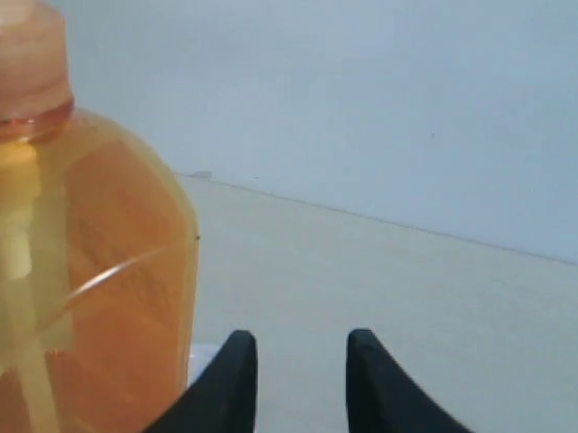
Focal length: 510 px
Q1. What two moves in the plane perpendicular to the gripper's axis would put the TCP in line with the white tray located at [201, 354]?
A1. Left by 0.069 meters; down by 0.127 meters.

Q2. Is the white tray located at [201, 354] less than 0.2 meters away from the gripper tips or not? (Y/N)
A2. N.

